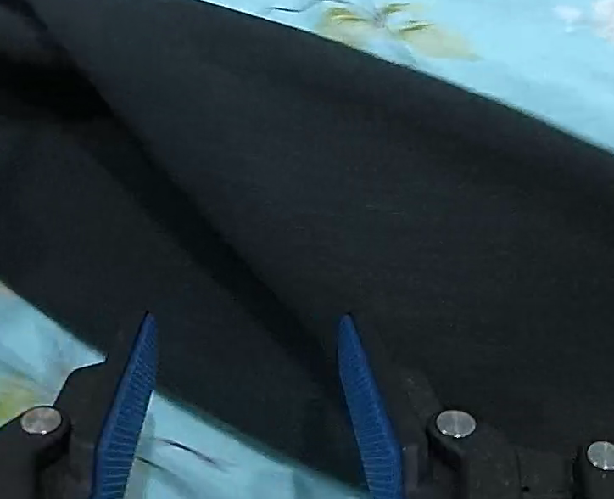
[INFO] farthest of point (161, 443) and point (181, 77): point (181, 77)
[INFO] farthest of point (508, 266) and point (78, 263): point (78, 263)
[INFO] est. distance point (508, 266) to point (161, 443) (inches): 5
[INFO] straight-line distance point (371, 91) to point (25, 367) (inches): 7
